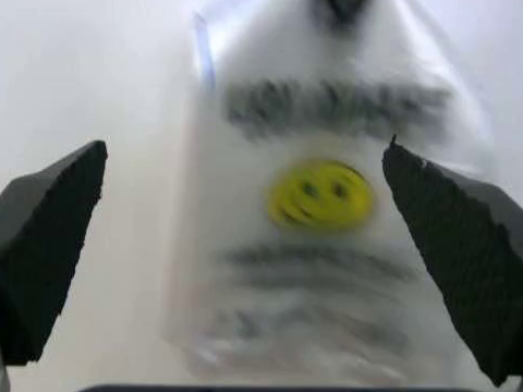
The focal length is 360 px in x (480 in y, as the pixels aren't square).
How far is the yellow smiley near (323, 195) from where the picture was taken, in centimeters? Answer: 41.0 centimeters.
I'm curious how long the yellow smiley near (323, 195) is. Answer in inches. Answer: 4.4 inches.
